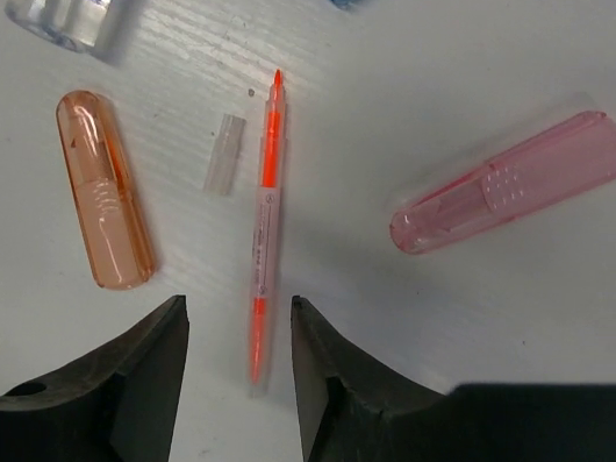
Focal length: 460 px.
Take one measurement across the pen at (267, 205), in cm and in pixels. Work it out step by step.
True size ≈ 14.0 cm
Endpoints: (257, 384), (275, 72)
Size in the image = √((275 - 257)² + (384 - 72)²) = 313 px
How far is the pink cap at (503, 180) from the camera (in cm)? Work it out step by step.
True size ≈ 2.4 cm
Endpoints: (492, 158), (521, 215)
Size in the image = √((521 - 492)² + (215 - 158)²) = 64 px
Distance = focal length × true size / size in the image = 460 × 2.4 / 64 = 17.2 cm
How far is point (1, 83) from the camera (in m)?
0.194
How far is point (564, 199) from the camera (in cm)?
17.0
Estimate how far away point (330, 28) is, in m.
0.171
